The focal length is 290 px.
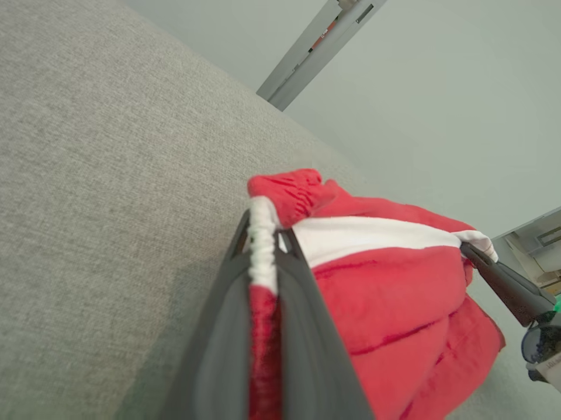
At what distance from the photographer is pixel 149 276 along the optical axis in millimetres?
108

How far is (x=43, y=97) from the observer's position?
11.6 cm

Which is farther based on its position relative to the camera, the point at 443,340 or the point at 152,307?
the point at 443,340

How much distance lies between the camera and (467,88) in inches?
24.70

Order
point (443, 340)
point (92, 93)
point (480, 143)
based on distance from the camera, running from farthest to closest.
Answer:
point (480, 143)
point (443, 340)
point (92, 93)

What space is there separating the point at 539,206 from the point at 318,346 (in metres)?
1.242

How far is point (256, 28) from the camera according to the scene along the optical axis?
0.492 metres

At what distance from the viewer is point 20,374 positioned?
0.232 ft

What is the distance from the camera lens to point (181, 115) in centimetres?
17.5

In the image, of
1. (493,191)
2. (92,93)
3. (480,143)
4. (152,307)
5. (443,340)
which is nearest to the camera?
(152,307)

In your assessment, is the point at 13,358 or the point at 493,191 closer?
the point at 13,358

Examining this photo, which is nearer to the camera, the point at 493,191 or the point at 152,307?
the point at 152,307

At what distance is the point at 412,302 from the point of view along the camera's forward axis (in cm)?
16.1

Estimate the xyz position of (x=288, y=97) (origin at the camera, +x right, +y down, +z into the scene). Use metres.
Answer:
(0.019, -0.241, 0.604)

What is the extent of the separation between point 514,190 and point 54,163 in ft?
3.711

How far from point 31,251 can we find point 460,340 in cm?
23.8

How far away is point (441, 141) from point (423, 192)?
18.8 centimetres

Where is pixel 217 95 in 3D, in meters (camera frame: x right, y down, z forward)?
(-0.051, -0.093, 0.224)

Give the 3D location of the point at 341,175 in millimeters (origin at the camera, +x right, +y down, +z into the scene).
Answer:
(64, -37, 303)

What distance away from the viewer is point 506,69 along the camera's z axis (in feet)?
1.973

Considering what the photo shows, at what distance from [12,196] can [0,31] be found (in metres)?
0.098

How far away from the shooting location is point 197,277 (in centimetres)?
12.2

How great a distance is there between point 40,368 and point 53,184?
0.064 metres
